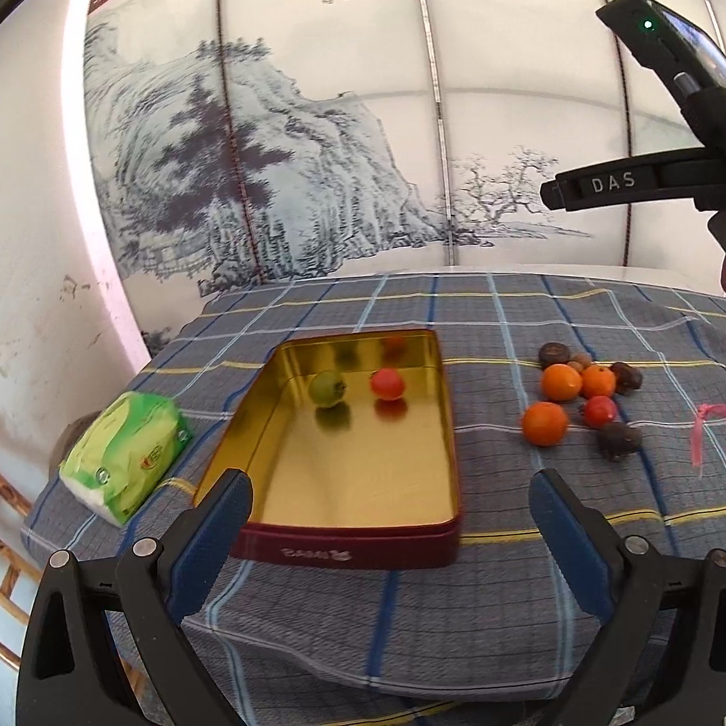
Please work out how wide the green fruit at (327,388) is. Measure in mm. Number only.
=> 36
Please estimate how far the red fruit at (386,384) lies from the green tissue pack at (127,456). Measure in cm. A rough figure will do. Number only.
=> 26
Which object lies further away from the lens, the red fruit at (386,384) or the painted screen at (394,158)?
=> painted screen
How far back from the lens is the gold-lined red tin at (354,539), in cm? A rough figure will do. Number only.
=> 18
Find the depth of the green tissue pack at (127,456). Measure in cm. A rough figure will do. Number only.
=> 24
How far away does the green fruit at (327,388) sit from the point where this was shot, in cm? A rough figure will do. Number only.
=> 33
